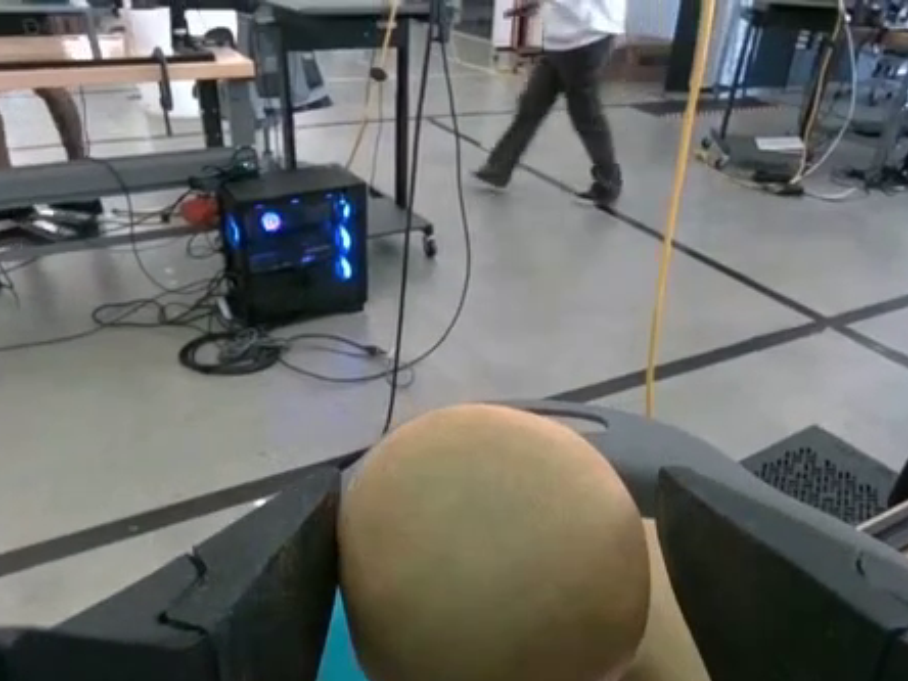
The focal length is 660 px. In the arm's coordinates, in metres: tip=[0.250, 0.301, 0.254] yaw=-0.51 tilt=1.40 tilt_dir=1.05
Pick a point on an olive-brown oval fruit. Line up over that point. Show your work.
Olive-brown oval fruit: pixel (491, 563)
Spot straight below the gripper: (495, 489)
Error right in the picture ≈ -0.003 m
Error up in the picture ≈ -0.022 m
Picture right, in the arm's axes = (cos(yaw), sin(yaw)) = (cos(-0.51), sin(-0.51)) = (0.873, -0.488)
Picture up, in the arm's axes = (-sin(yaw), cos(yaw)) = (0.488, 0.873)
Move = error right × picture right + error up × picture up = -0.003 × (0.873, -0.488) + (-0.022) × (0.488, 0.873) = (-0.013, -0.018) m
Goal = tip + move = (0.250, 0.301) + (-0.013, -0.018) = (0.237, 0.283) m
Distance to move = √((-0.013)² + (-0.018)²) = 0.022 m
Already lined up (within 0.02 m)? 0.022 ≥ 0.02, so no
